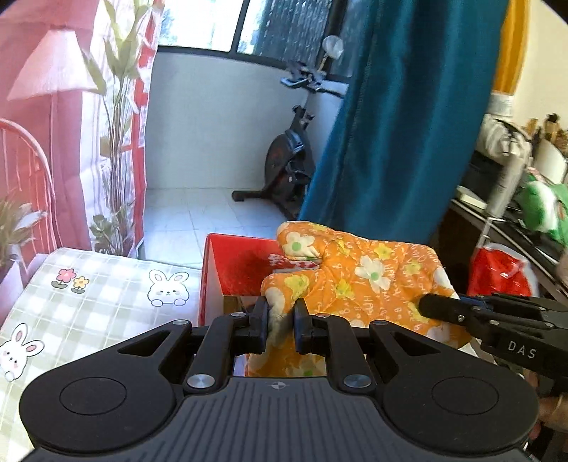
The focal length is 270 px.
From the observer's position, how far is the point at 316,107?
1485 millimetres

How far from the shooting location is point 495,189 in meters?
0.435

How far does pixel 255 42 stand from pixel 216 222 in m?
1.365

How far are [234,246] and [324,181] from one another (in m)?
0.193

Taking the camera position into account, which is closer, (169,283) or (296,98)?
(169,283)

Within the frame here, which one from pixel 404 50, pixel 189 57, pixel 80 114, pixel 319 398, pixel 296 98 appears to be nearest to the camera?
pixel 319 398

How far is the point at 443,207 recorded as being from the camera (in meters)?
0.444

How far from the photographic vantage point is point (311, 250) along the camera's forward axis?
176mm

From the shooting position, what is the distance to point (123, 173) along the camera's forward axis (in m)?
0.685

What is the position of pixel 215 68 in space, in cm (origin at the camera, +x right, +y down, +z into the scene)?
(-43.6, -115.4, 148.4)

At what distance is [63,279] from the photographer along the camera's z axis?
1.132 feet

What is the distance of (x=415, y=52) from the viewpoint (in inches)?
12.03

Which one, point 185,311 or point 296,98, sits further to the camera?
point 296,98

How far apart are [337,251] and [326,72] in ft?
6.711

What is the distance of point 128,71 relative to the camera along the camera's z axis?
0.523 metres

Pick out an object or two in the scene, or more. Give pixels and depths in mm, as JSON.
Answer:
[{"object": "teal curtain", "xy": [401, 124], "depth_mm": 377}, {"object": "checked tablecloth", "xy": [107, 299], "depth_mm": 352}, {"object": "open red box", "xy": [227, 270], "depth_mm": 386}, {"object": "orange flowered oven mitt", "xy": [359, 281], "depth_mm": 168}]

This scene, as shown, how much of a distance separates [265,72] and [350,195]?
1.620m

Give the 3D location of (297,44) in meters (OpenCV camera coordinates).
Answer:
(0.135, -1.524, 1.665)
